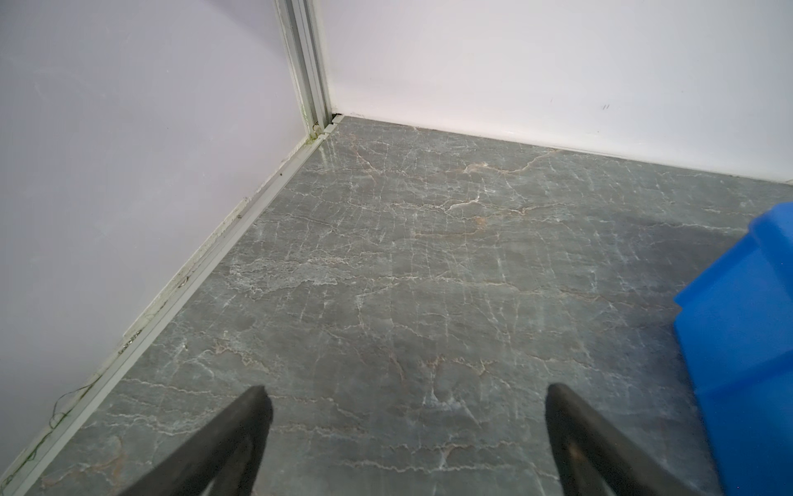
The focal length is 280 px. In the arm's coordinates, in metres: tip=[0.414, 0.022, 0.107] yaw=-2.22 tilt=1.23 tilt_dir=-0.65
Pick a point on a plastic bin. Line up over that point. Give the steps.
Plastic bin: at (733, 323)
Going straight down, the gripper lands at: (399, 457)
Gap right in the image ≈ 0.194 m
Gap up in the image ≈ 0.051 m
Image right, in the arm's axes = (cos(yaw), sin(yaw)) = (cos(-2.22), sin(-2.22)) = (-0.605, -0.797)
Image up, in the arm's axes = (-sin(yaw), cos(yaw)) = (0.797, -0.605)
Move = gap right * image right + gap up * image up = 0.194 * (-0.605, -0.797) + 0.051 * (0.797, -0.605) = (-0.077, -0.185) m
Goal = tip + move = (0.414, 0.022) + (-0.077, -0.185) = (0.337, -0.163) m
Distance to move = sqrt((-0.077)^2 + (-0.185)^2) = 0.200 m
Lined up before moving (within 0.02 m)? 0.200 >= 0.02, so no
